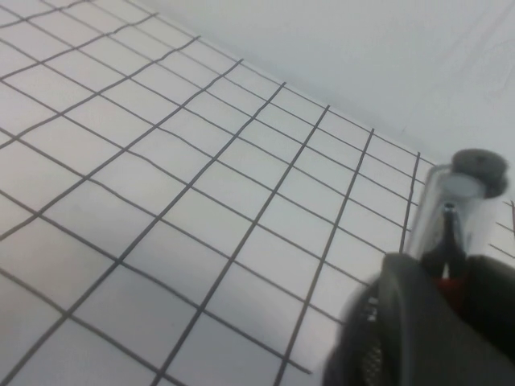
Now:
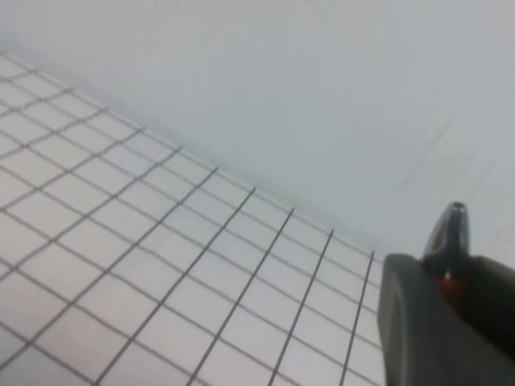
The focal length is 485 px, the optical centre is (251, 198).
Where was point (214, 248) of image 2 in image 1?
[244, 137]
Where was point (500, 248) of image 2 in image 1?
out of view
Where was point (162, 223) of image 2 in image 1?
[185, 108]
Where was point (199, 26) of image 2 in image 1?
out of view
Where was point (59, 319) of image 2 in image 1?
[72, 192]
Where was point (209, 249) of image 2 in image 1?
[239, 137]
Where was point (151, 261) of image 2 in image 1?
[175, 143]
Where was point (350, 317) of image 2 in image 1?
[400, 213]
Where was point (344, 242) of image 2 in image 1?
[387, 141]
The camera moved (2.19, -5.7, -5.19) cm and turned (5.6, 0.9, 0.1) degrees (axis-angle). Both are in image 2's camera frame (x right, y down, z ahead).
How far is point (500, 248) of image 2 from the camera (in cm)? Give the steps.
In image 1: out of view, so can't triangulate
Depth by eye ≈ 47.4 cm
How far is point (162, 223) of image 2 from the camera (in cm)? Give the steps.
In image 1: (185, 108)
Lens distortion: small
With the camera's turn undone = (185, 108) rotated by (-5.6, -0.9, -0.1) degrees = (178, 156)
Shift in y = 156 - 223 = -67 px
Pixels from centre = 156 - 198 = -42 px
Depth = (focal length * move down - pixels from centre * move ahead) / shift = (485 * (-5.7) - (-42) * (-5.19)) / (-67) = (-2764.5 - 217.98) / (-67) = -2982.48 / (-67) = 44.5 cm
